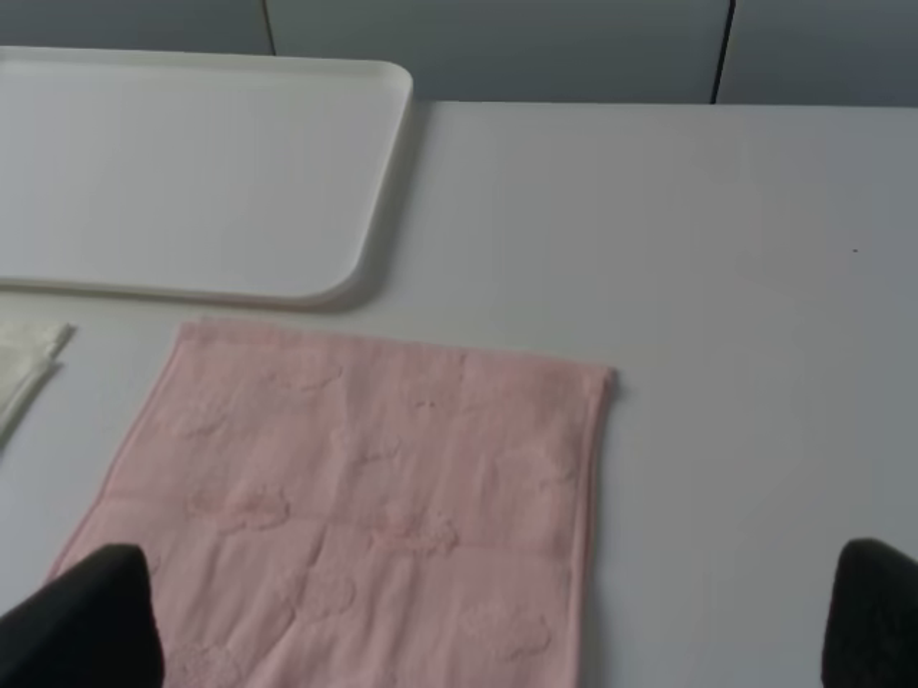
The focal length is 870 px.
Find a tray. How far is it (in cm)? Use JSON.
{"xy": [188, 171], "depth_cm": 59.2}
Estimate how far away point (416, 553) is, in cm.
40.0
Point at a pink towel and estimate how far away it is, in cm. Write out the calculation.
Position in the image: (372, 502)
Edge pixels: (101, 492), (587, 546)
Span in the image = √((587 - 101)² + (546 - 492)²) = 489 px
True span ≈ 23.5 cm
Depth = focal length · true span / span in the image = 870 · 23.5 / 489 = 41.8 cm
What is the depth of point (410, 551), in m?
0.40
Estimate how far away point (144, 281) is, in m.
0.52
